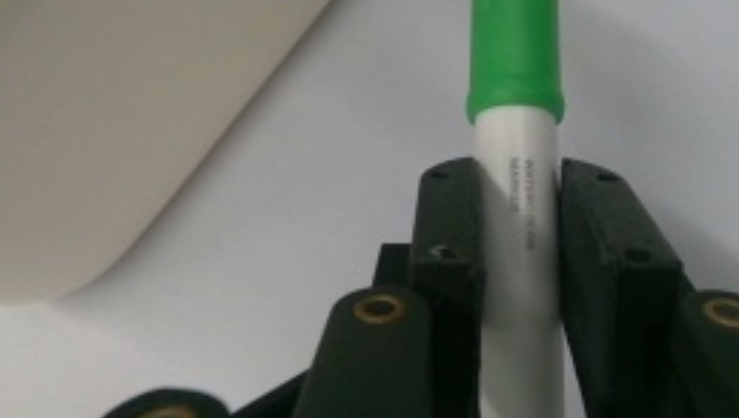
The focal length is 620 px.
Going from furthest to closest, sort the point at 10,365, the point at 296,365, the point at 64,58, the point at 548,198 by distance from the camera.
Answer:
the point at 10,365 > the point at 296,365 > the point at 64,58 > the point at 548,198

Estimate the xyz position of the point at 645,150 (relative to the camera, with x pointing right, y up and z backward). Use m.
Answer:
(0.072, 0.015, -0.154)

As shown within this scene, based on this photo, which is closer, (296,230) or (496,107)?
(496,107)

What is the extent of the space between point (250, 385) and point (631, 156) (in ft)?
0.38

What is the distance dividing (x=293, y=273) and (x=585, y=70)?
0.10 meters

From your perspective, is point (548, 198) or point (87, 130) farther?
point (87, 130)

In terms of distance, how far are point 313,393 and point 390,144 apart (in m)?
0.12

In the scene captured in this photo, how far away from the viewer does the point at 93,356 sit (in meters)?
0.18

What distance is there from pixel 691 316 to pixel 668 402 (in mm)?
11

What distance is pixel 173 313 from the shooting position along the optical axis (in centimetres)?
18.2

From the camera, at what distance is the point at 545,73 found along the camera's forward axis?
100 mm

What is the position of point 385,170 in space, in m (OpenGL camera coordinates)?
(0.005, 0.011, -0.174)

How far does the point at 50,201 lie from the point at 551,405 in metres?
0.12

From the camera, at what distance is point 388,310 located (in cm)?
7.2

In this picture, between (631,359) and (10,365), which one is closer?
(631,359)

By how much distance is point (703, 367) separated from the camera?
0.06 m

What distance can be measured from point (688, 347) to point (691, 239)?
0.10 m

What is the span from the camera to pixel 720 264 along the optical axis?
143mm

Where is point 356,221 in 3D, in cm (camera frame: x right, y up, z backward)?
(-0.3, -0.3, -17.3)

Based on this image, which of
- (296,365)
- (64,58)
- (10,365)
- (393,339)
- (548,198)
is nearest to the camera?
(393,339)

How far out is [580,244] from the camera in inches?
3.20

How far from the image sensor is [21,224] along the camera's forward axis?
14.7 cm

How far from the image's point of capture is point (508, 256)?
0.09 meters
